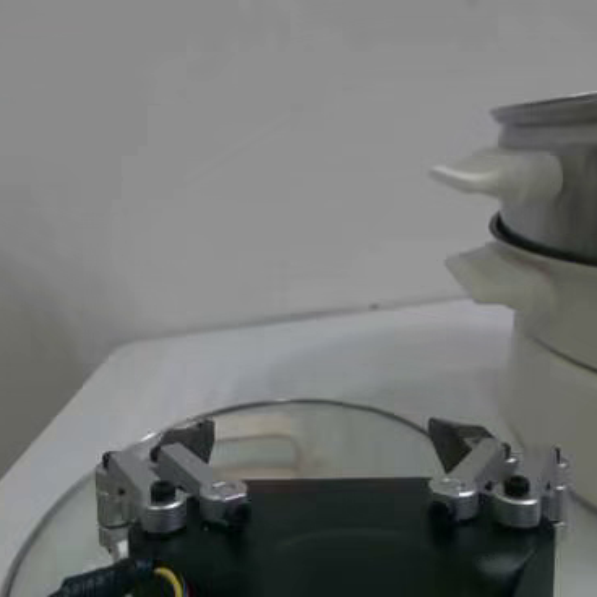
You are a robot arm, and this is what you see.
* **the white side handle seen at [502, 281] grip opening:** 3 centimeters
